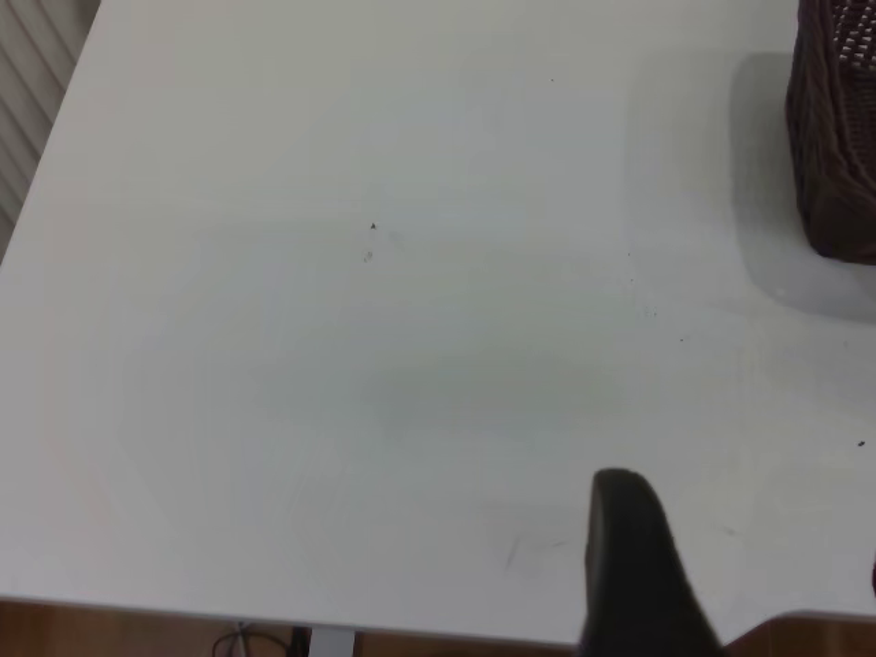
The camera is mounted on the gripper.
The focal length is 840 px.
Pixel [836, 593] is 0 centimeters above the table.
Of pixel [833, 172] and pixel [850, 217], pixel [850, 217] is lower.
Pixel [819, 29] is 9 centimeters above the table.
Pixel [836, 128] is 9 centimeters above the table.
